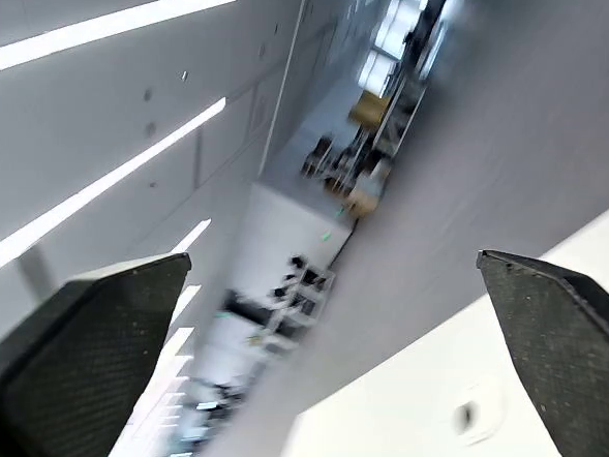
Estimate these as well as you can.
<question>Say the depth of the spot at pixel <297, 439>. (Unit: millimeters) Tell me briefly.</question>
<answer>The spot at pixel <297, 439> sits 742 millimeters from the camera.</answer>
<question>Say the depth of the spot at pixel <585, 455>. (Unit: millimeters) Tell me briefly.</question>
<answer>The spot at pixel <585, 455> sits 52 millimeters from the camera.</answer>
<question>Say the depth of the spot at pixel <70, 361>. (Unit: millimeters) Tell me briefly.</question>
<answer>The spot at pixel <70, 361> sits 59 millimeters from the camera.</answer>
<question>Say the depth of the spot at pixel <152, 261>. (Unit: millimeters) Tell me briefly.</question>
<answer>The spot at pixel <152, 261> sits 85 millimeters from the camera.</answer>
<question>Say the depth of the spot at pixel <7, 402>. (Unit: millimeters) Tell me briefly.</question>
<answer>The spot at pixel <7, 402> sits 48 millimeters from the camera.</answer>
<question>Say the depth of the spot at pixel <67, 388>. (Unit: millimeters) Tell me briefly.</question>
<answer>The spot at pixel <67, 388> sits 58 millimeters from the camera.</answer>
